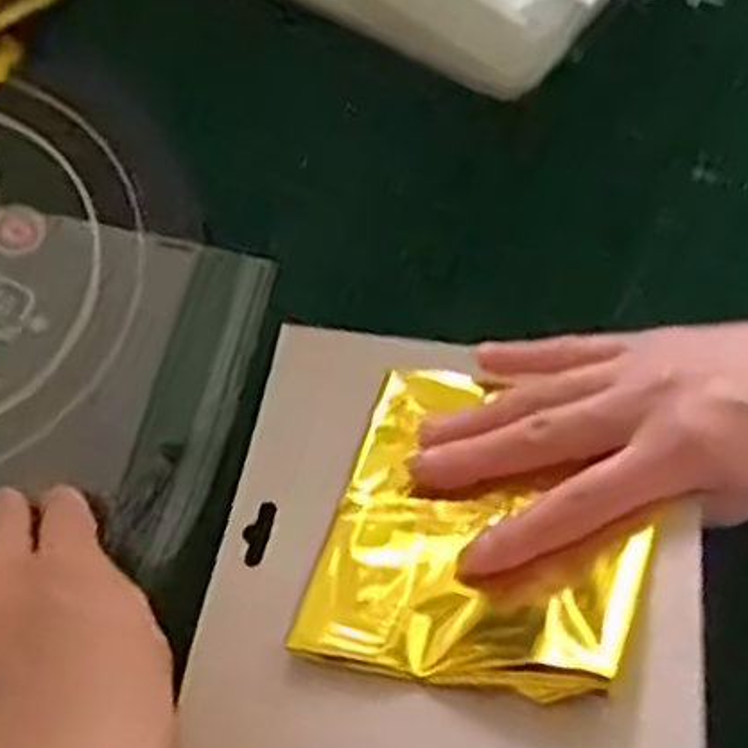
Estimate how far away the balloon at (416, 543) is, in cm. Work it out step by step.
Opposite edges: (339, 501), (640, 608)
Actual size ≈ 10.9 cm
Size in pixels = √((640 - 339)² + (608 - 501)²) = 319 px
Focal length ≈ 1080 px
Distance = focal length × actual size / size in pixels = 1080 × 10.9 / 319 = 36.9 cm
